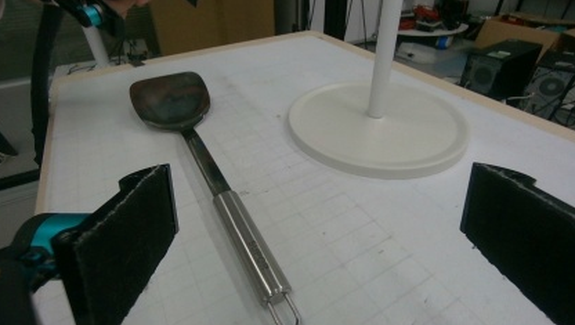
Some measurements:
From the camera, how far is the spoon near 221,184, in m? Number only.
0.27
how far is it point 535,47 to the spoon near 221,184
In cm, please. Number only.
185
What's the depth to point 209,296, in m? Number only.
0.20
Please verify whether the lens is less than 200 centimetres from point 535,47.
Yes
